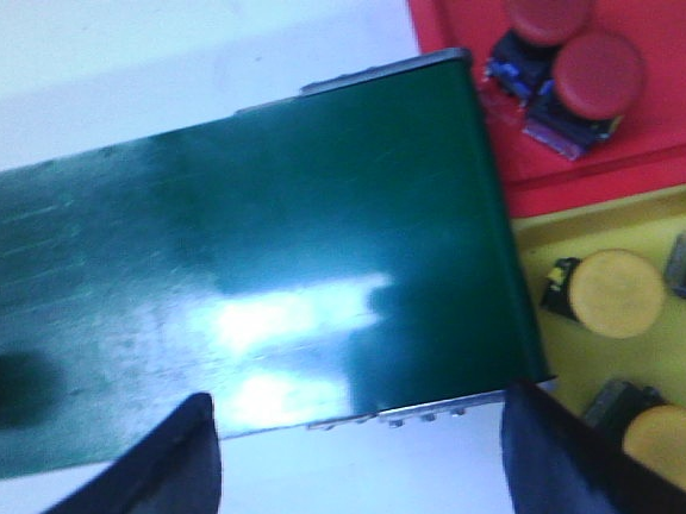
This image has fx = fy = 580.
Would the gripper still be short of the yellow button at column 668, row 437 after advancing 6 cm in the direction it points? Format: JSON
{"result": true}

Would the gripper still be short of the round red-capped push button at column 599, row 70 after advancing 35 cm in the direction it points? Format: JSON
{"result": false}

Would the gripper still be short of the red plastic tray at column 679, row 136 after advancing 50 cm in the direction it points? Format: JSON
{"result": false}

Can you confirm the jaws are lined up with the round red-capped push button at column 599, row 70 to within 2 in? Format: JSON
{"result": false}

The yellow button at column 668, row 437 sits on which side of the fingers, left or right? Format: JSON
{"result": "right"}

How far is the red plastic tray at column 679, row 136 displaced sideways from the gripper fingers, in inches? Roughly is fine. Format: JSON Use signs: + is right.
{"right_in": 7}

